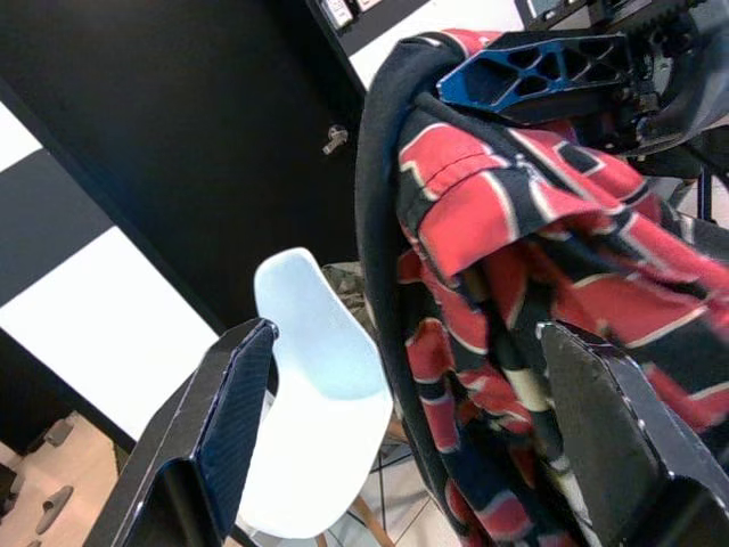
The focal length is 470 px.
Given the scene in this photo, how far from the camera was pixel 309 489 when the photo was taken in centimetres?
93.8

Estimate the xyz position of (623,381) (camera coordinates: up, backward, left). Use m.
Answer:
(-0.019, -0.079, -0.044)

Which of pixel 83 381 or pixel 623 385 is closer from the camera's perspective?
pixel 623 385

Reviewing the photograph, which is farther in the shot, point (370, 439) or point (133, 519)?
point (370, 439)

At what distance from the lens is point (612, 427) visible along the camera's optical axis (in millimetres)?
78

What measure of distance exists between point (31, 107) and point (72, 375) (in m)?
0.585

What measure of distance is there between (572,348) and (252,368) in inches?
2.60

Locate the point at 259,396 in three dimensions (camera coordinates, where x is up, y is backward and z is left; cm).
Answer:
(-2.6, -9.6, 2.3)

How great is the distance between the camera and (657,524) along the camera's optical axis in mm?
68

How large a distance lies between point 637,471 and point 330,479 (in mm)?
952

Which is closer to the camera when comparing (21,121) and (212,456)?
(212,456)

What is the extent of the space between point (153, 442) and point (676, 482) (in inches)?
3.03

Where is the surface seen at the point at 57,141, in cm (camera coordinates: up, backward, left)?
(27.6, -97.8, 66.2)

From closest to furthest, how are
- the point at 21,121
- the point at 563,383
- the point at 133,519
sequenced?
the point at 133,519, the point at 563,383, the point at 21,121

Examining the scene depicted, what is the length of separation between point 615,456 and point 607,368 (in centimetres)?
1.5

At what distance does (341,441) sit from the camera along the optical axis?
98.0 centimetres

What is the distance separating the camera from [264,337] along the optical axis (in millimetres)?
103

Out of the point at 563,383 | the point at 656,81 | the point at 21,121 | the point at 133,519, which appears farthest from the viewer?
the point at 21,121

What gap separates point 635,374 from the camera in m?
0.081

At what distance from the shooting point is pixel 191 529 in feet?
0.236

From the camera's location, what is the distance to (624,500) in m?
0.073

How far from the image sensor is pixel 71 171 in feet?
3.198

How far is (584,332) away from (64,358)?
3.878 ft
